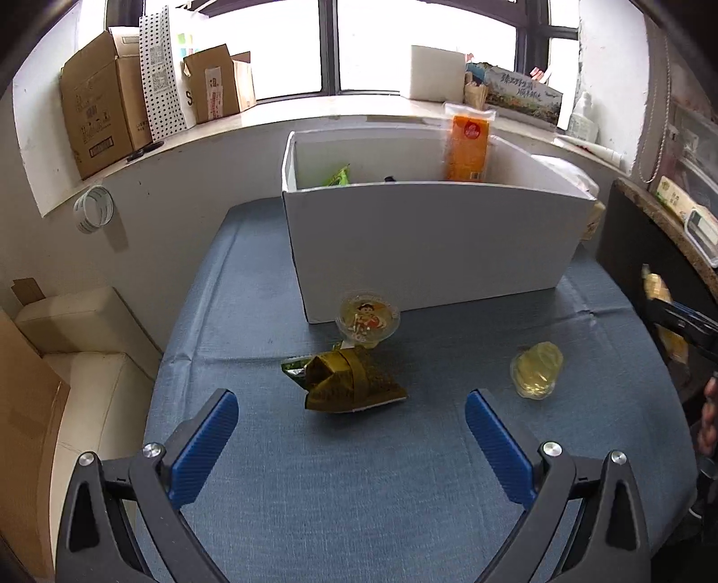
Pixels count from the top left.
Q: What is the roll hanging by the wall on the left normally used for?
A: It looks like a roll of tape, which is normally used for sticking things together or sealing boxes.
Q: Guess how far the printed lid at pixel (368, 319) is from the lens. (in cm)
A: About 20.1 centimetres
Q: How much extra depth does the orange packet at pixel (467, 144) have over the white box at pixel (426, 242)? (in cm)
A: About 11.3 centimetres
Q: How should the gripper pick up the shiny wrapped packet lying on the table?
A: Close the jaws gently around its middle so the wrapper doesn't tear and the contents aren't crushed.
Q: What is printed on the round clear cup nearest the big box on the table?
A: It has a small colourful cartoon-like figure printed on it.
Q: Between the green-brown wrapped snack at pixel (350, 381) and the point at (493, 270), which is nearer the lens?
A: The green-brown wrapped snack at pixel (350, 381)
